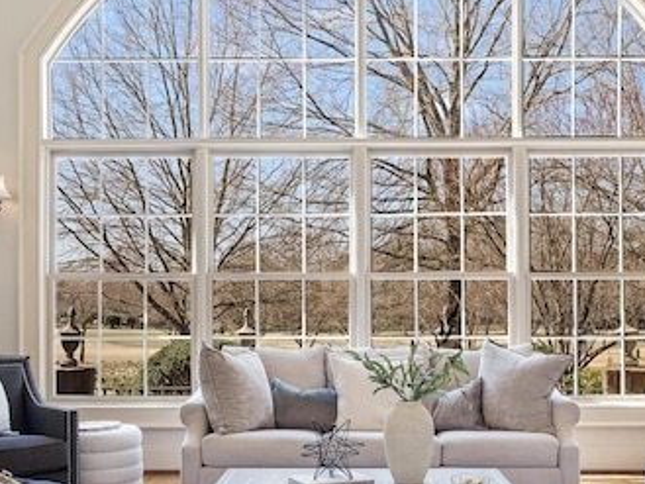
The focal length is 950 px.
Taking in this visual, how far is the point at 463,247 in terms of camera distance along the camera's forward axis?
683 cm

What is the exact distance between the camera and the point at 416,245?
6.83 m

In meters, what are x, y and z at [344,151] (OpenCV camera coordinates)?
(0.16, -0.65, 6.90)

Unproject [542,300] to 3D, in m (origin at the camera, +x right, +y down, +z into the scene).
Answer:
(1.59, 0.42, 6.76)

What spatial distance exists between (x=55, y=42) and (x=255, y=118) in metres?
1.51

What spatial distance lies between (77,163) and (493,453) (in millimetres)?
3750

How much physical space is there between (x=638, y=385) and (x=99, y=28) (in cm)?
467

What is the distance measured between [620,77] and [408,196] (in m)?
1.75

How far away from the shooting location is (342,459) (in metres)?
4.09

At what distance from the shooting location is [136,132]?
22.9 feet

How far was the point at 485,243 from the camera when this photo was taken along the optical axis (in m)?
6.83

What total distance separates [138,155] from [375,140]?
1.73m

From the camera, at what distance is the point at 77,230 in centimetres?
699

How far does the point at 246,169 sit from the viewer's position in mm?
6937

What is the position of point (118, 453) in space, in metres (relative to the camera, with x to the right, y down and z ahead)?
(-1.19, 1.24, 5.50)

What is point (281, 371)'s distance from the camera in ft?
18.9

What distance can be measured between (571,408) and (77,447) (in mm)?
2795

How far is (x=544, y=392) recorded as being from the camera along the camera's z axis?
5342mm
